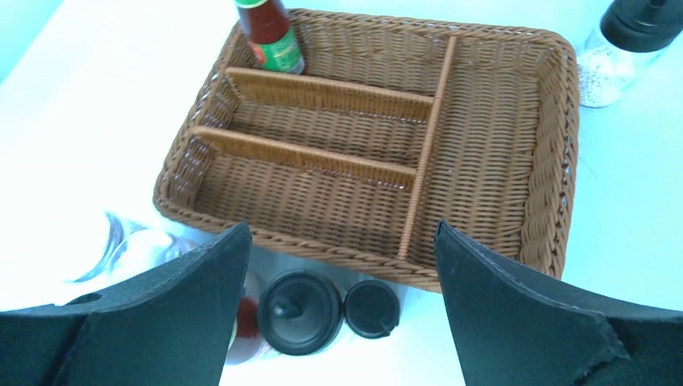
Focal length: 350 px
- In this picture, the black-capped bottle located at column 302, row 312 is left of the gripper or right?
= left
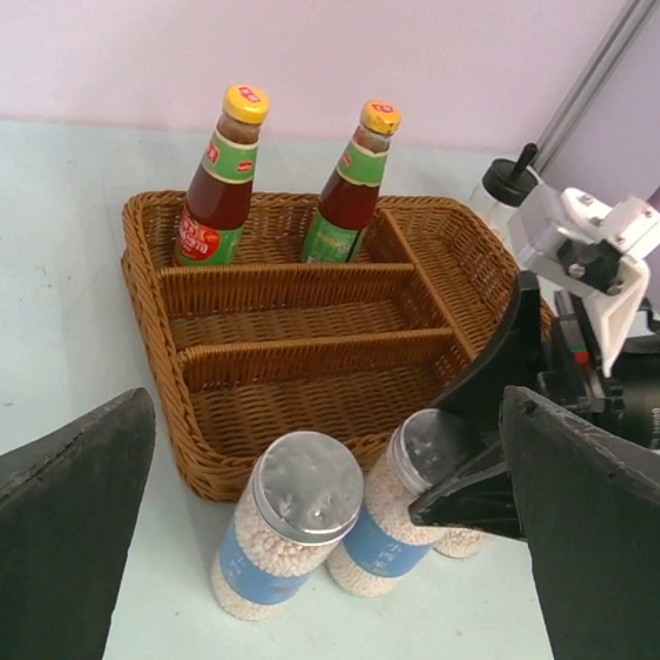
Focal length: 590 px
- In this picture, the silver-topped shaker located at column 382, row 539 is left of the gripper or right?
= right
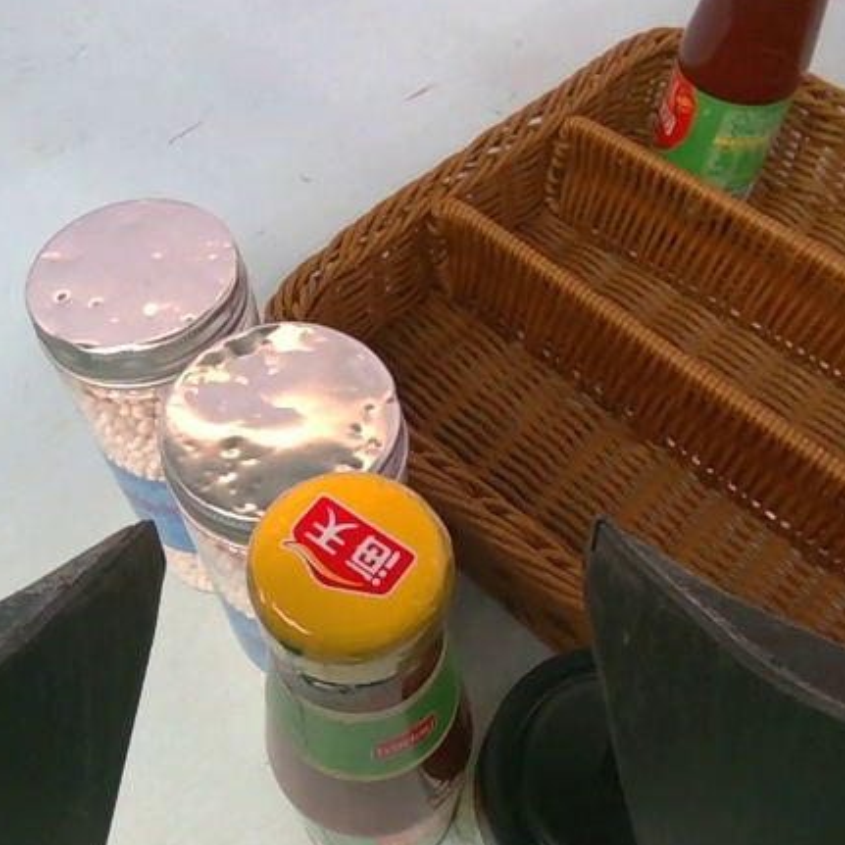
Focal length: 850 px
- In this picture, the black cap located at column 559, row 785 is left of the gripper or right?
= right
